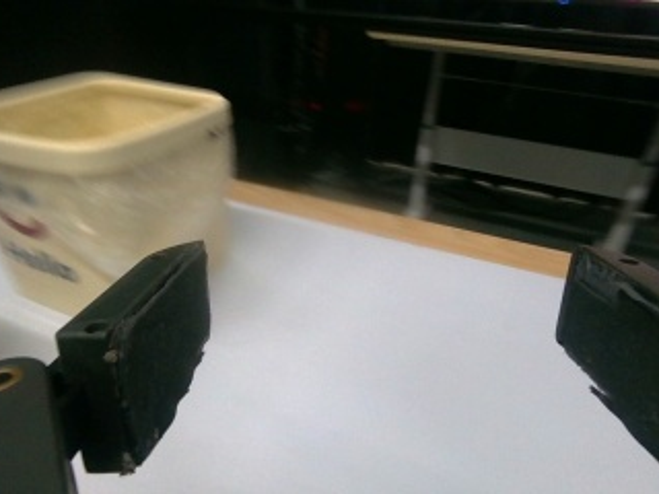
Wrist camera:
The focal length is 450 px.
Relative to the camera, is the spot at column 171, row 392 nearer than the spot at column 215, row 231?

Yes.

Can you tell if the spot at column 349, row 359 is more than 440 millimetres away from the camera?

No.

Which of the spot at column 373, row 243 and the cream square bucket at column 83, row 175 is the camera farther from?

That's the spot at column 373, row 243.

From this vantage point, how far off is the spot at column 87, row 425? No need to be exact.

Close to 72 millimetres.

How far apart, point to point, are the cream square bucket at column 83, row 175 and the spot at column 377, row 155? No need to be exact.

1686 millimetres or so.

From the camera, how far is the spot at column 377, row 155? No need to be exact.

I'd estimate 1885 millimetres.

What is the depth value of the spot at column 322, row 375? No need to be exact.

315 millimetres, roughly.

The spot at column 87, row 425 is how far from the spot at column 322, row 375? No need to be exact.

roughly 253 millimetres

